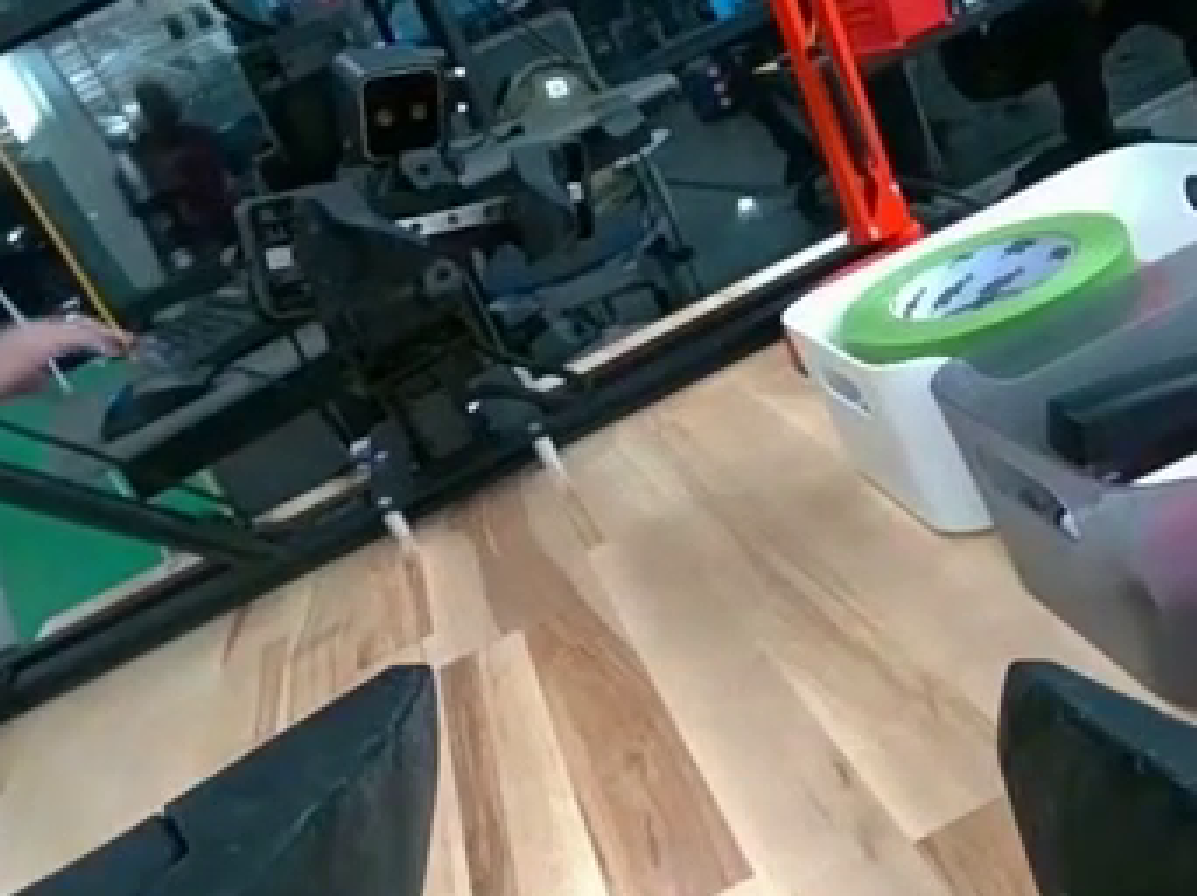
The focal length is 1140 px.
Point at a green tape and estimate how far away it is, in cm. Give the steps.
Location: (1002, 278)
Endpoints: (836, 337), (1129, 239)
Span in pixels = √((1129 − 836)² + (337 − 239)²) = 309 px
Real span ≈ 12.0 cm
Distance from the camera = focal length × real span ÷ span in pixels = 1140 × 12.0 ÷ 309 = 44.3 cm
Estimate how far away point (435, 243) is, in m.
0.561
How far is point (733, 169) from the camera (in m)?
3.774
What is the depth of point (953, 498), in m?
0.450
